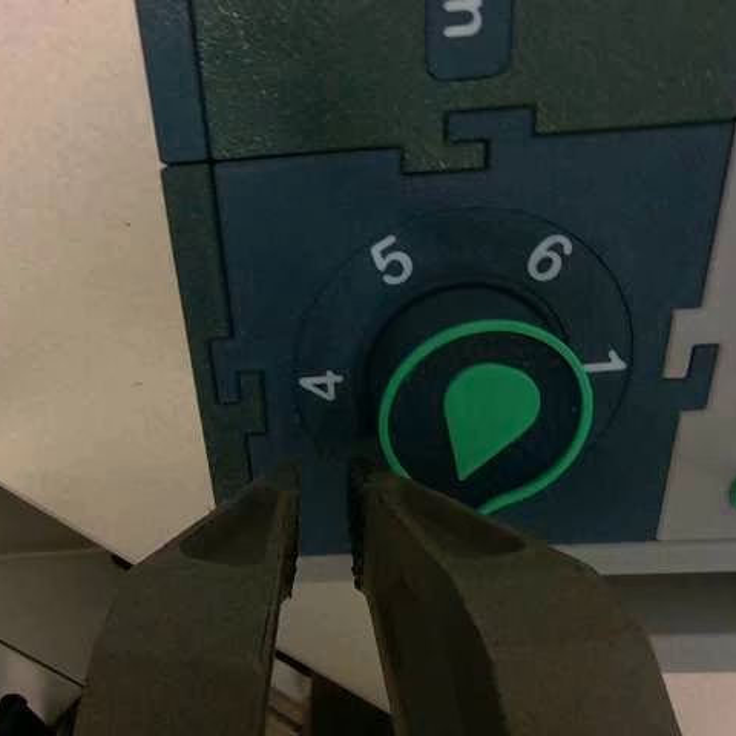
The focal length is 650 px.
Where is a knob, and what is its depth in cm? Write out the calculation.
Position in the image: (485, 417)
Opposite edges: (440, 293), (517, 501)
Size in pixels = √((517 - 440)² + (501 - 293)²) = 222 px
Physical size ≈ 4.6 cm
Depth = focal length × physical size / size in pixels = 650 × 4.6 / 222 = 13.5 cm
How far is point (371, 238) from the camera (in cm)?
13.4
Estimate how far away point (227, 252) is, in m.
0.137
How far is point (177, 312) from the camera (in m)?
0.238
